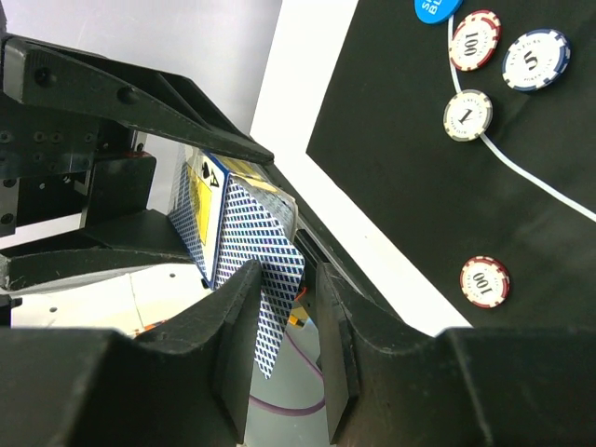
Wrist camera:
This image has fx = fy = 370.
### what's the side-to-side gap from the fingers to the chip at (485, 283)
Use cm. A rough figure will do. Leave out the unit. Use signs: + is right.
+16

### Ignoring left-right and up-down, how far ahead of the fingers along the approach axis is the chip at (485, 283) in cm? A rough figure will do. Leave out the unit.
7

